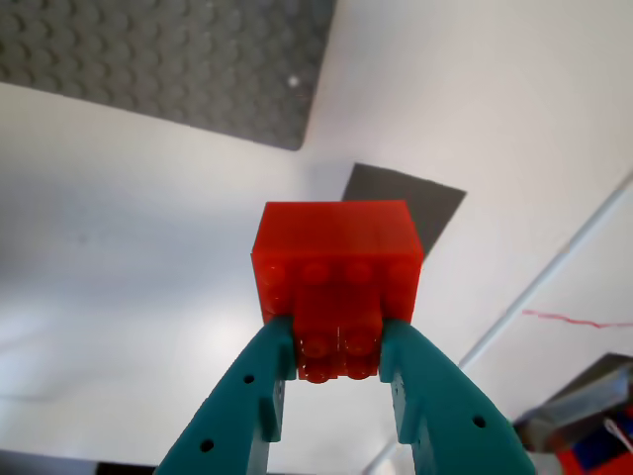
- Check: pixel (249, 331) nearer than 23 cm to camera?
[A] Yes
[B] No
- A
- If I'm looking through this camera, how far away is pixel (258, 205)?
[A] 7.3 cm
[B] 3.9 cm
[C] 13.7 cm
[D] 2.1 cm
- C
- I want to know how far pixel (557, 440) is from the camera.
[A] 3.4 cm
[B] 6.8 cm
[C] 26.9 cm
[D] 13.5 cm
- C
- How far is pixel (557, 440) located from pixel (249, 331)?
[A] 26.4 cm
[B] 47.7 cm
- A
